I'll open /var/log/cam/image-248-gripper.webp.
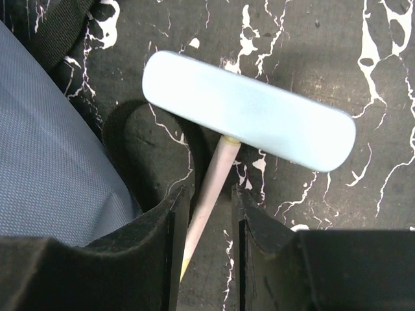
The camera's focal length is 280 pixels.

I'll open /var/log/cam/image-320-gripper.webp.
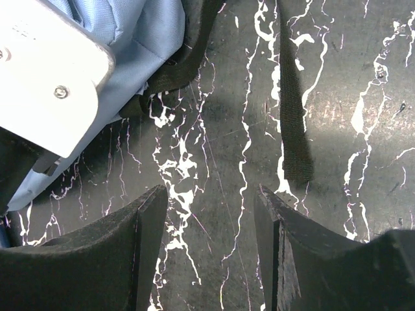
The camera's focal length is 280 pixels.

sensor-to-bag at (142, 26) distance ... 23.8 centimeters
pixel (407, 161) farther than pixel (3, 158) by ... 4.9 centimeters
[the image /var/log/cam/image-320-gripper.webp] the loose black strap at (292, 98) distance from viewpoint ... 23.4 centimeters
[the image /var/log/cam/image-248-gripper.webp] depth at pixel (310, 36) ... 15.2 centimeters
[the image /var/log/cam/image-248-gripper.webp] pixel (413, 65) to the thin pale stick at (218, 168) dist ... 11.9 centimeters
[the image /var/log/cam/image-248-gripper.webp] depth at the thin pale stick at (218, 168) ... 16.2 centimeters
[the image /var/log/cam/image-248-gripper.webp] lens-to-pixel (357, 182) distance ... 16.3 centimeters
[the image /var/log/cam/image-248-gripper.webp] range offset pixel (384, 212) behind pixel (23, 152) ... 3.9 centimeters
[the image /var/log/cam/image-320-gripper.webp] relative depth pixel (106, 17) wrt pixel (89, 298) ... 13.6 centimeters
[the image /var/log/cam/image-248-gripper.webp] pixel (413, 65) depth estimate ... 14.3 centimeters
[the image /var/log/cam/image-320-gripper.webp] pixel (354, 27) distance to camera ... 21.1 centimeters
